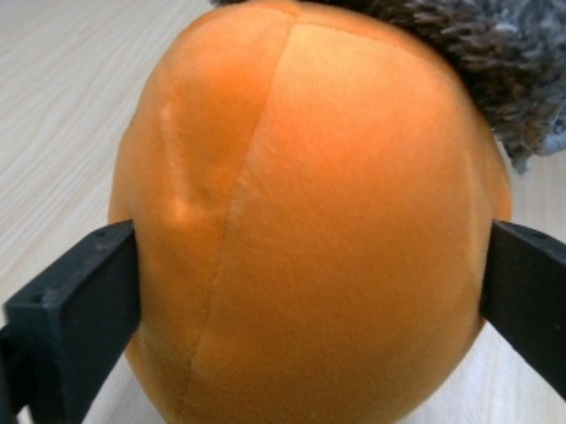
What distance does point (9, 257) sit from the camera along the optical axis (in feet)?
0.672

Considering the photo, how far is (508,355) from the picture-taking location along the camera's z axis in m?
0.155

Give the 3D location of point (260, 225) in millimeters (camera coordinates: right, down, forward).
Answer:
(-4, 2, 65)

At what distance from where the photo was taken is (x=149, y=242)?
7.4 centimetres

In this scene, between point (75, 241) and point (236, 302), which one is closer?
point (236, 302)

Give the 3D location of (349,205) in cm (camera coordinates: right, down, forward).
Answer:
(1.1, -0.1, 6.5)

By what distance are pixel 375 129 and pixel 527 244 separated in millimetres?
40

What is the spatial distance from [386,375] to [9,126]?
321 mm

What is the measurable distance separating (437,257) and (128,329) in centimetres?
6.3

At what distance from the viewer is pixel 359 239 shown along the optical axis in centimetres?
6.6

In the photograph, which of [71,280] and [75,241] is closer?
[71,280]

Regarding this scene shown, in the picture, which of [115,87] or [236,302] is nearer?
[236,302]

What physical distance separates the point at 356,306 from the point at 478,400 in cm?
11.2

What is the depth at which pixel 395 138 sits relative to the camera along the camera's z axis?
6.6 cm

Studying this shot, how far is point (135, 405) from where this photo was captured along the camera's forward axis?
152 mm

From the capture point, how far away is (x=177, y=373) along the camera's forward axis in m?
0.075

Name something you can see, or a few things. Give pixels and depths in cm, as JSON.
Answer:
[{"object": "orange plush ball", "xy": [310, 219], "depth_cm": 6.5}]

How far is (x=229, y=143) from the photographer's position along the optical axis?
6.5 centimetres
